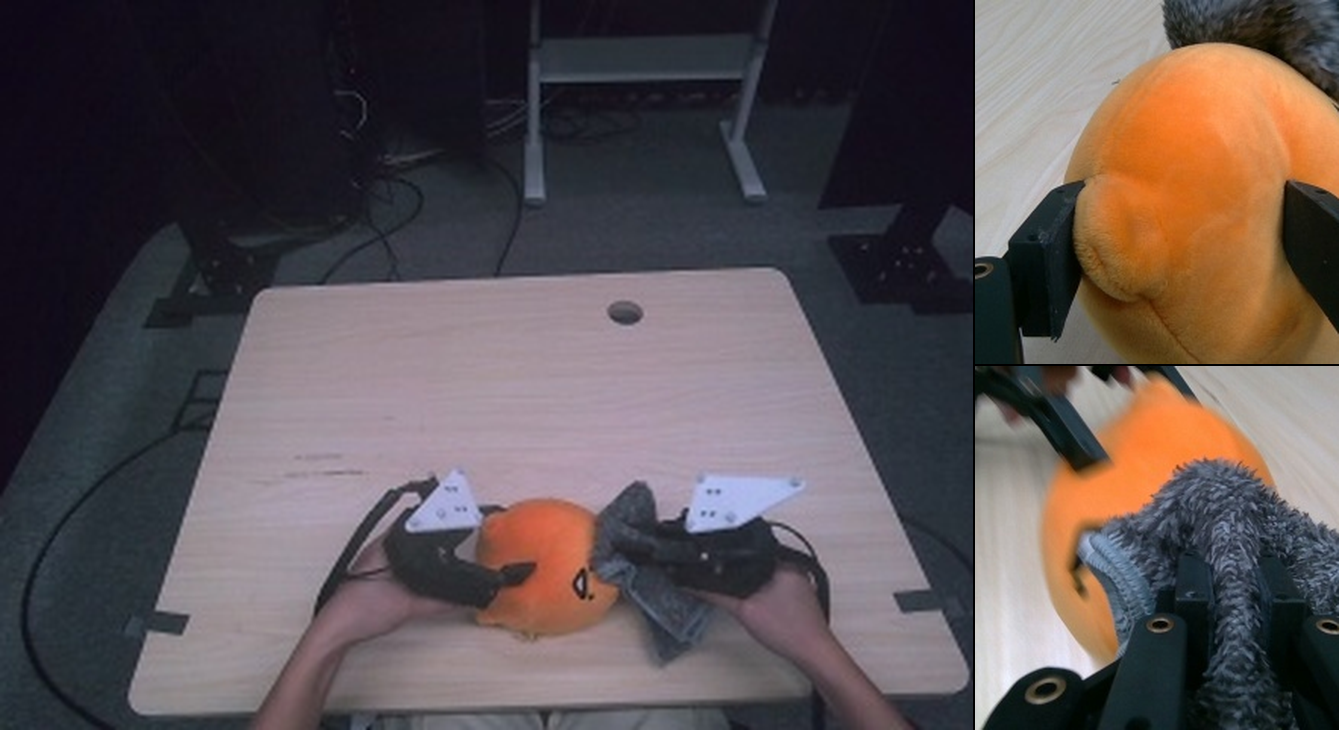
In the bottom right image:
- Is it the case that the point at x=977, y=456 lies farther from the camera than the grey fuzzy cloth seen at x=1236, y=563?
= Yes.
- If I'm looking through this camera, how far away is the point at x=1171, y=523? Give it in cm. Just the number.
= 10.5
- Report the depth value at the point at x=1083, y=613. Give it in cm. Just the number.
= 12.7
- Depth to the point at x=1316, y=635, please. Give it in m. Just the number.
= 0.064
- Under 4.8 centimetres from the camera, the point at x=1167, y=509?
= No.
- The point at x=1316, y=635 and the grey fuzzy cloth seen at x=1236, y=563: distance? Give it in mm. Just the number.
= 30
